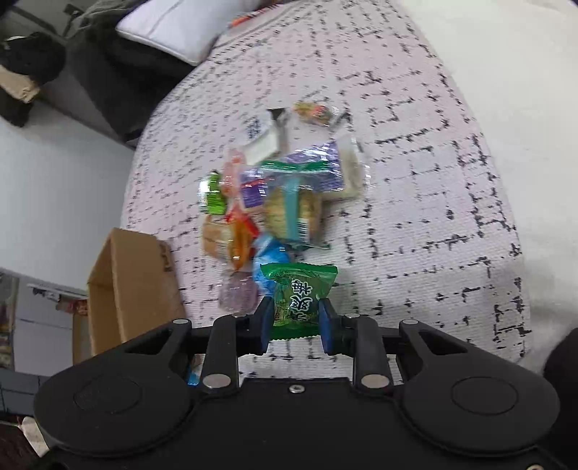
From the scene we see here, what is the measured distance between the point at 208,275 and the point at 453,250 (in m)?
0.266

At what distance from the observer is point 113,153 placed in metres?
1.319

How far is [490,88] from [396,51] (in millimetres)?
118

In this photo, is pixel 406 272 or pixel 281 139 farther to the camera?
pixel 281 139

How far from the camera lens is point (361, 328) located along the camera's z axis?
8.8cm

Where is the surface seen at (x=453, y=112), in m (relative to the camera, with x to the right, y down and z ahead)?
(0.141, -0.113, 0.194)

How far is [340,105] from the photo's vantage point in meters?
0.256

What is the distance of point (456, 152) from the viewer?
0.614 ft

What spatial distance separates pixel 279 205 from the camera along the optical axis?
8.58 inches

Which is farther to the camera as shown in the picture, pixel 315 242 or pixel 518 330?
pixel 315 242

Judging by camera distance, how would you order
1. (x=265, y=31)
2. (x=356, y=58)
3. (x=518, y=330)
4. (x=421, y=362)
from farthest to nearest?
(x=265, y=31) → (x=356, y=58) → (x=518, y=330) → (x=421, y=362)

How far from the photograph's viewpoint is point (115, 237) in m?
0.297

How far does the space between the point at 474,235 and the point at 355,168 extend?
0.367 ft

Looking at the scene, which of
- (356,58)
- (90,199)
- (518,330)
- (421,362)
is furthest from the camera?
(90,199)

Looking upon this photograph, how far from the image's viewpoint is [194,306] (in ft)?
1.035

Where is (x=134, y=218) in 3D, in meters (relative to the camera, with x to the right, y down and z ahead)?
(-0.328, -0.040, 0.473)

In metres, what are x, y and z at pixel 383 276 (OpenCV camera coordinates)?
(0.066, 0.029, 0.196)

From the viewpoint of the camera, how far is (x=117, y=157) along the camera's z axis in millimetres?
1344

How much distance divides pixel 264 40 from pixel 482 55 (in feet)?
1.216

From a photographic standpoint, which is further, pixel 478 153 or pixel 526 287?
pixel 478 153

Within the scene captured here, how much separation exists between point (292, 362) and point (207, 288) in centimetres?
14.7

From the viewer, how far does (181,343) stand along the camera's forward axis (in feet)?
0.251

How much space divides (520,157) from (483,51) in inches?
5.60
